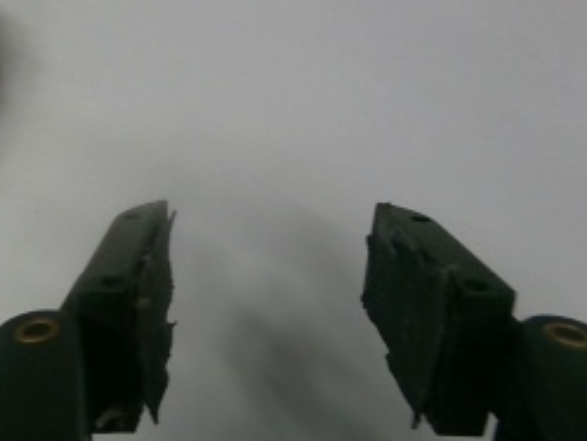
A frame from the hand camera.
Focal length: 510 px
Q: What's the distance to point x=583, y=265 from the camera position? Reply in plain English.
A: Point x=583, y=265 sits about 15.6 cm away.
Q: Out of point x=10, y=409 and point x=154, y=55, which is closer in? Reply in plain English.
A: That would be point x=10, y=409.
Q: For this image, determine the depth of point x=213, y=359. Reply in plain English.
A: I'd say 13.1 cm.
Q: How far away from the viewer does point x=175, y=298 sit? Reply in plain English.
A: I'd say 13.7 cm.
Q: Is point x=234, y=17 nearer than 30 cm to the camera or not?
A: yep
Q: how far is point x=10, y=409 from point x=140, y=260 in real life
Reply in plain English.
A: Around 2.9 cm.
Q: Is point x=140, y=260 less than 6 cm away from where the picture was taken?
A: nope
